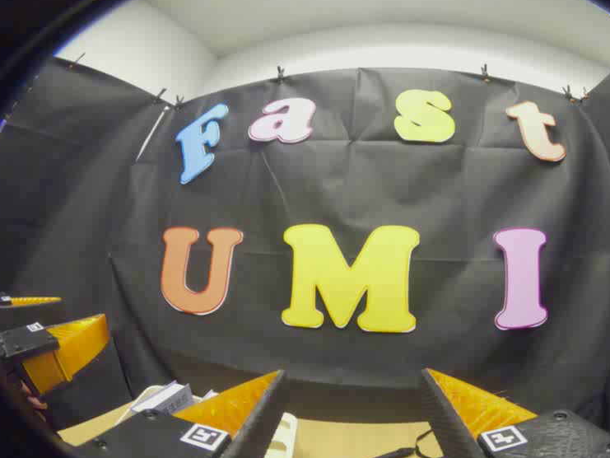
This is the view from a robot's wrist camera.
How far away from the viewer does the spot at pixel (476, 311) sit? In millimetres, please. 527 mm
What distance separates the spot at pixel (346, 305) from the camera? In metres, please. 0.637 m
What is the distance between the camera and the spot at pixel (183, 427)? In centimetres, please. 6.2 cm
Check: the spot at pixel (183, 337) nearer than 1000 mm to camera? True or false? true
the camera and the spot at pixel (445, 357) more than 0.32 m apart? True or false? true
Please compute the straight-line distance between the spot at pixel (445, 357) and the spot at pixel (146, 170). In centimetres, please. 121.8 cm
